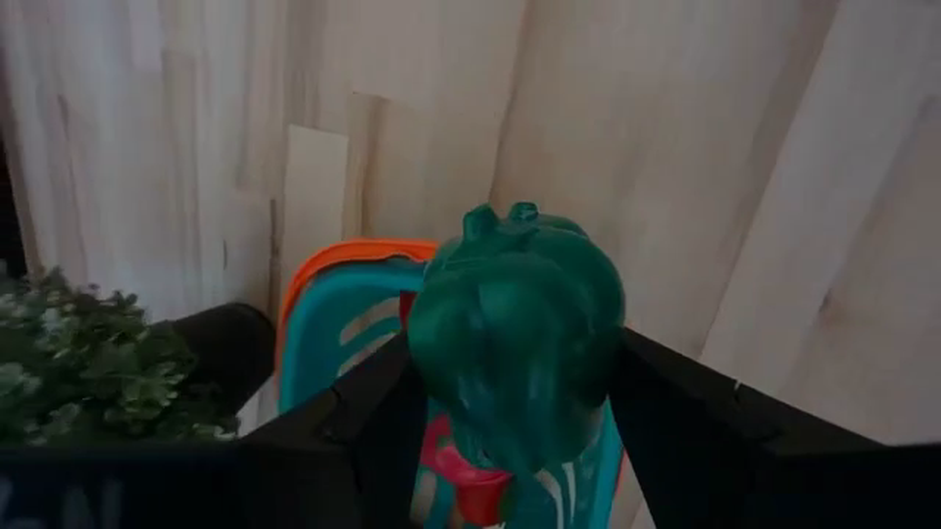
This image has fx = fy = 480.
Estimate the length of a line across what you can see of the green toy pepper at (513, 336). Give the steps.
True span ≈ 4.1 cm
Opposite edges: (410, 313), (614, 360)
Apparent span = sqrt((614 - 410)^2 + (360 - 313)^2) = 209 px
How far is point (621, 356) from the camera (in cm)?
9.5
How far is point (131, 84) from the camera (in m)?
0.32
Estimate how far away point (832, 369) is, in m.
0.26
